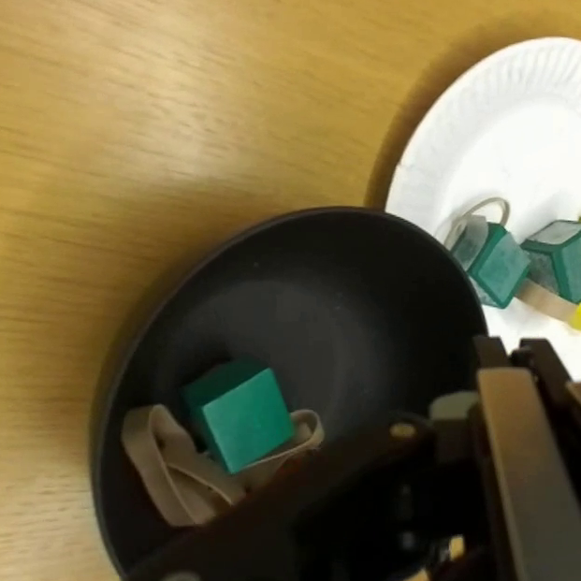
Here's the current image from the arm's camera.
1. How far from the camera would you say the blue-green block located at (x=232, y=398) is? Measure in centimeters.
Around 25.2cm.
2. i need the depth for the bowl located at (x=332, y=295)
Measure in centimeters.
Its depth is about 30.9cm.
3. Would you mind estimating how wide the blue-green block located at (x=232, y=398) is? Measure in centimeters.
The blue-green block located at (x=232, y=398): about 3.3cm.
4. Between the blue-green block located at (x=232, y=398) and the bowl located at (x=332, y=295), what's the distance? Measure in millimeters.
Roughly 75mm.
